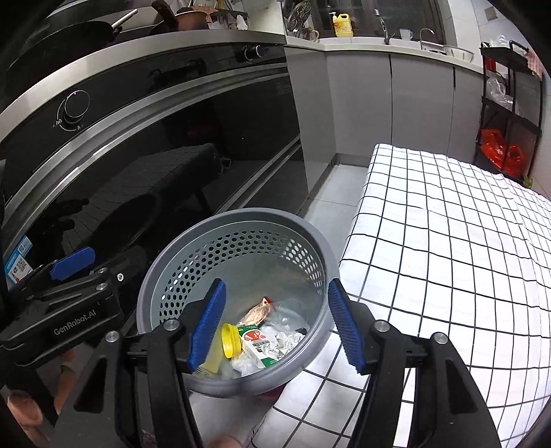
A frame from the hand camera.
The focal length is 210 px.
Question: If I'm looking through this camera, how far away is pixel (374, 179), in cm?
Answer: About 37.2 centimeters from the camera.

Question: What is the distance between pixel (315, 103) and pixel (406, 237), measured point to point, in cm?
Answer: The distance is about 83.9 centimeters.

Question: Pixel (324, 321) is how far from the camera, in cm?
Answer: The depth is 18.3 centimeters.

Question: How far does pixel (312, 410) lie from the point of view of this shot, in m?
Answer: About 0.139 meters.

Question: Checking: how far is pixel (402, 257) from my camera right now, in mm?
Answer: Its depth is about 238 millimeters.

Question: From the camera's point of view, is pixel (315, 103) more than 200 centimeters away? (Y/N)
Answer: N

